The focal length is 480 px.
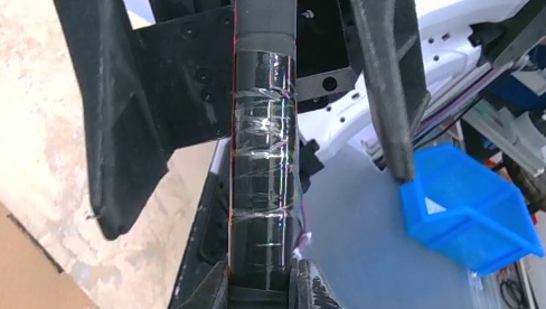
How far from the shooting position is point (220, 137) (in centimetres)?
20.0

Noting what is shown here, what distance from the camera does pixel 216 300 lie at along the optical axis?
109mm

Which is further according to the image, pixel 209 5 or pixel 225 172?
pixel 225 172

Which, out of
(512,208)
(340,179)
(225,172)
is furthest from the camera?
(512,208)

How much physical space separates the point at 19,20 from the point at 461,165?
0.71m

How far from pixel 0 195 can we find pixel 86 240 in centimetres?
8.4

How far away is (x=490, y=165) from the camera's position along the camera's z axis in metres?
1.49

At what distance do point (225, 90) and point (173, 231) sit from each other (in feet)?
1.20

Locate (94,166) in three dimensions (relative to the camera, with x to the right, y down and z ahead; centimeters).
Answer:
(-4.8, 0.3, 13.2)

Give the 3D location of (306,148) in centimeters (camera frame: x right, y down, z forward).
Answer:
(3.4, -0.6, 49.5)

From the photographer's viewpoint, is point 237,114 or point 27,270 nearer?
point 237,114

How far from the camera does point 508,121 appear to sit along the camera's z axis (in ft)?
4.45

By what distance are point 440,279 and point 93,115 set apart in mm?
743

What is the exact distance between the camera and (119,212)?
0.14m

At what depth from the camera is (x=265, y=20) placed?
13.1 centimetres

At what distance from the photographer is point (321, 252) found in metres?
0.64

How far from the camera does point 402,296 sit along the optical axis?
685mm

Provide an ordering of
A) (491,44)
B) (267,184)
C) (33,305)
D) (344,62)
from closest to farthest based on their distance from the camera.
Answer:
(267,184), (344,62), (33,305), (491,44)

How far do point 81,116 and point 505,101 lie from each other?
120.4 centimetres

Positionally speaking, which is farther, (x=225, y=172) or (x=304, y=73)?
(x=225, y=172)

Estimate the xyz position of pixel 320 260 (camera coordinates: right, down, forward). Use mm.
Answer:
(64, 141, 630)

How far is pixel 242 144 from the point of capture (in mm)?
126

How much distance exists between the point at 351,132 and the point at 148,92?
34.4cm
